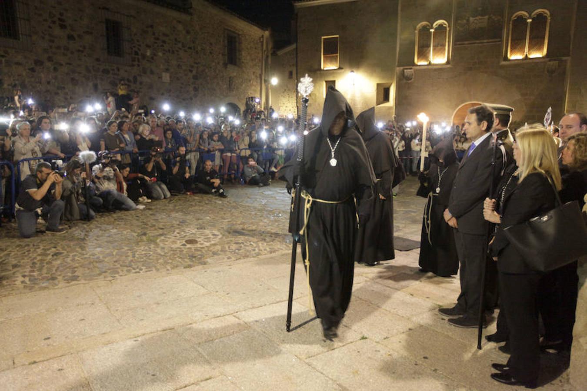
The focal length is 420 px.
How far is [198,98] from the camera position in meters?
23.0

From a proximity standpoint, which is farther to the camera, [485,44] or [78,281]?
[485,44]

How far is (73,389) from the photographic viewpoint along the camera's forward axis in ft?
9.52

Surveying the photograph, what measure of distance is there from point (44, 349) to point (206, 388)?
151 cm

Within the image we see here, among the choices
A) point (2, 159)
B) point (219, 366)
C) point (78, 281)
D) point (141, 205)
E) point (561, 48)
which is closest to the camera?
point (219, 366)

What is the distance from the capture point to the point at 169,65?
68.2 feet

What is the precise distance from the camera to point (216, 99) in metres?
24.5

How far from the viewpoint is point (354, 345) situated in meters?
3.62

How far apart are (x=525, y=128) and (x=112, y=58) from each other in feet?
59.3

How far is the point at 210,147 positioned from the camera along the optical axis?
42.6 ft

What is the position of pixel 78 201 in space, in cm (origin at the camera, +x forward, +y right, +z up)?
(854, -433, -12)

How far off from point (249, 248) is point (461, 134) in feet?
11.7

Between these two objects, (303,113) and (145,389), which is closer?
(145,389)

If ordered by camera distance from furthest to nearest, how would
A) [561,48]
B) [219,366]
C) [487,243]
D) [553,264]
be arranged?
1. [561,48]
2. [487,243]
3. [219,366]
4. [553,264]

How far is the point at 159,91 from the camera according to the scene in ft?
66.6

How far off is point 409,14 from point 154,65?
14002 millimetres

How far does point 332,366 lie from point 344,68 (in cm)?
2410

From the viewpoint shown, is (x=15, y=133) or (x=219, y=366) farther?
(x=15, y=133)

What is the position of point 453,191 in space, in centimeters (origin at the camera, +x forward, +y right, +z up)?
(420, 158, 4)

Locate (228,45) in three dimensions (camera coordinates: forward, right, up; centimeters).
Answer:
(2606, -403, 925)

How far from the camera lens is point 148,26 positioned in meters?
19.5

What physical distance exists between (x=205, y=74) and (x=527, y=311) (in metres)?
22.8

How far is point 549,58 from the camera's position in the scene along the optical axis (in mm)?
21250
